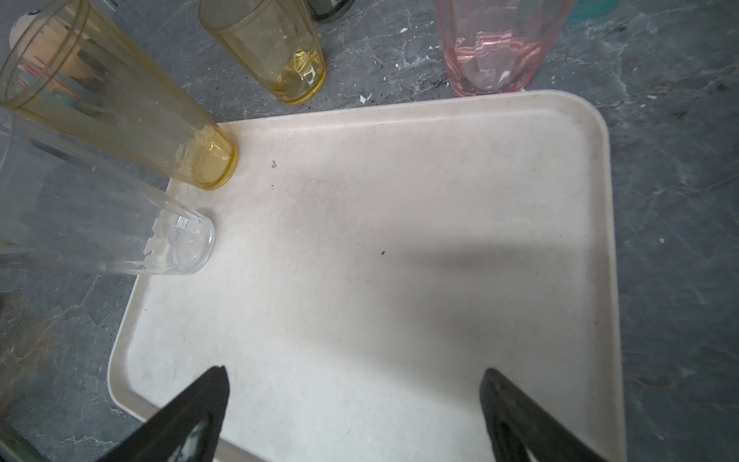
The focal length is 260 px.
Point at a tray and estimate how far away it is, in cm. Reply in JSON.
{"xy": [412, 260], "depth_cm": 18.5}
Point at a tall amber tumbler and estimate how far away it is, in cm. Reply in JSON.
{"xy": [81, 81], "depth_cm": 15.7}
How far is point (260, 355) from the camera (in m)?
0.207
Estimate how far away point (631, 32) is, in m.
0.178
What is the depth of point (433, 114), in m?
0.207
